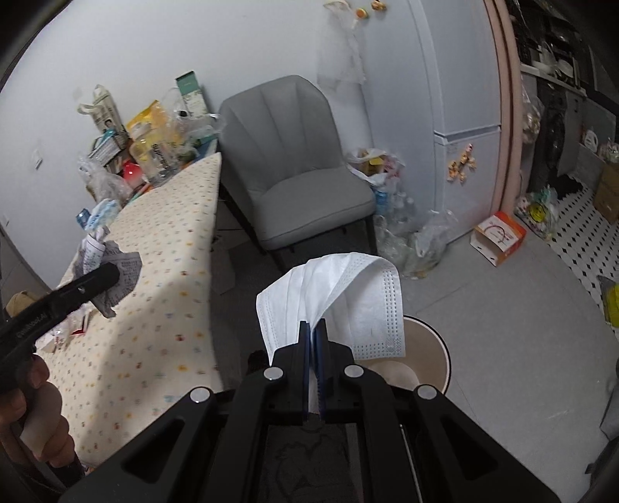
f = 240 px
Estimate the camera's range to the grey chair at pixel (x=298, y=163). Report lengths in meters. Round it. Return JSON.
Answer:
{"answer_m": 1.00}
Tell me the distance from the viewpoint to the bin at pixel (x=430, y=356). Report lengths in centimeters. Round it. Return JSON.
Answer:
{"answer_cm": 46}
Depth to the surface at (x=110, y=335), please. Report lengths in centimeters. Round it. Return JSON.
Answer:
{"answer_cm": 22}
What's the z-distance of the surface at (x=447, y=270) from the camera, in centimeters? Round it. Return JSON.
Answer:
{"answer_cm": 98}
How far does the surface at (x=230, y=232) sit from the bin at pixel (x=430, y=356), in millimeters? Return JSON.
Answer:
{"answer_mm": 1218}
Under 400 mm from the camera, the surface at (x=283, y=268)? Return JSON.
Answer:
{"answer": false}
